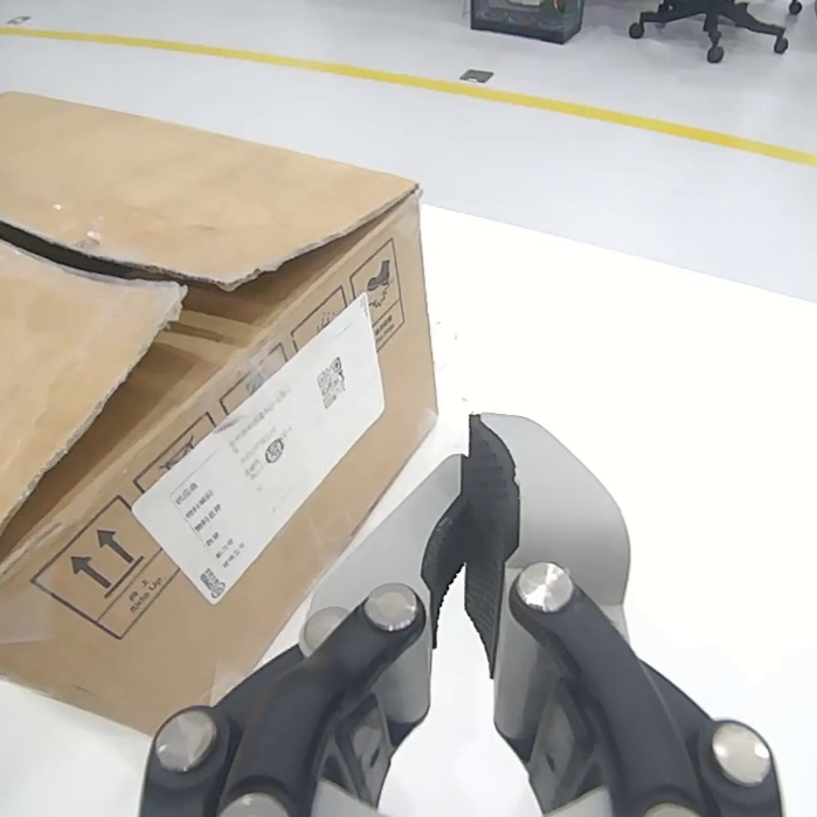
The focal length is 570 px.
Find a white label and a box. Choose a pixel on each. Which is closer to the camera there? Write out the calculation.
White label: pixel (213, 512), depth ≈ 20.9 cm
Box: pixel (47, 319), depth ≈ 17.9 cm
Comparison: 17.9 < 20.9
Closer: box
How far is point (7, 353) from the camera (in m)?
0.174
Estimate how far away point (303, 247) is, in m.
0.206
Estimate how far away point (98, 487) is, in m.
0.161
